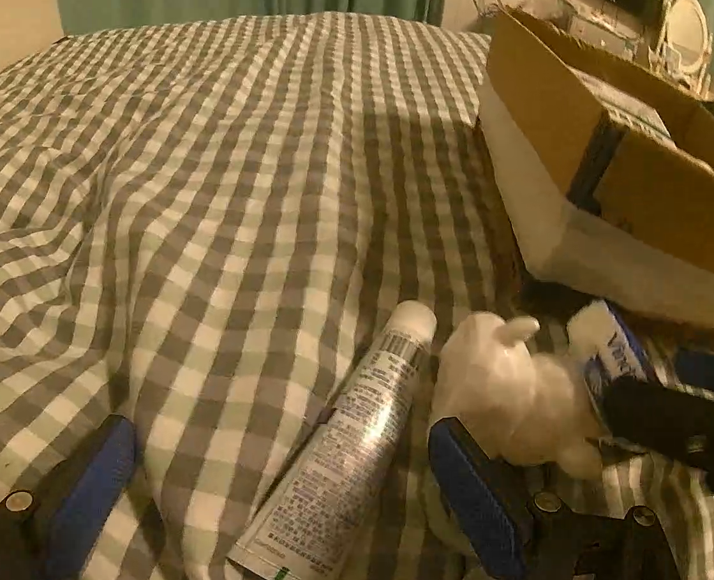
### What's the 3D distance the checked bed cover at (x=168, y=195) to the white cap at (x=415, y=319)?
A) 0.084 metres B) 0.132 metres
B) 0.132 metres

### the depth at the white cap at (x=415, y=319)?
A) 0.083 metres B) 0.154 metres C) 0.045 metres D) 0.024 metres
B) 0.154 metres

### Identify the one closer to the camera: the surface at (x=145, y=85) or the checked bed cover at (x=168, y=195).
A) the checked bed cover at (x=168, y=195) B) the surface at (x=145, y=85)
A) the checked bed cover at (x=168, y=195)

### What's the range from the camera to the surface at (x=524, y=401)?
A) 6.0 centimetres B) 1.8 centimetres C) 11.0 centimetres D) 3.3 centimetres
C) 11.0 centimetres

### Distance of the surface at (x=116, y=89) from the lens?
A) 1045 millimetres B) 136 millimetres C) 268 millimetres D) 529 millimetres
C) 268 millimetres

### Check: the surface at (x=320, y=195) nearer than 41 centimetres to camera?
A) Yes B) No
A) Yes

